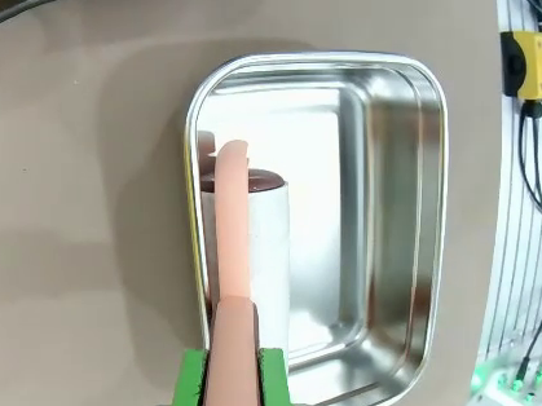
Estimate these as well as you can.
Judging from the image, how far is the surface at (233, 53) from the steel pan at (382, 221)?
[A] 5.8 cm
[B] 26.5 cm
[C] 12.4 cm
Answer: C
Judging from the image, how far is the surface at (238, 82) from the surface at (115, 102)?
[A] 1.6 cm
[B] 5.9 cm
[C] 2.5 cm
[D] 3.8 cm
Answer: B
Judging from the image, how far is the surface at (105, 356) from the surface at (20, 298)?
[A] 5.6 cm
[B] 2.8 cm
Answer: A
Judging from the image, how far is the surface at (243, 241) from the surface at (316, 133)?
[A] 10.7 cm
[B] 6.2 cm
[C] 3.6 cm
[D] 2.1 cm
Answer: A
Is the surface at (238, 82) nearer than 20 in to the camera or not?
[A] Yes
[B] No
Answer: A
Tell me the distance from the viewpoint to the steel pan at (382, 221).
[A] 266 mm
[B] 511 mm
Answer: A
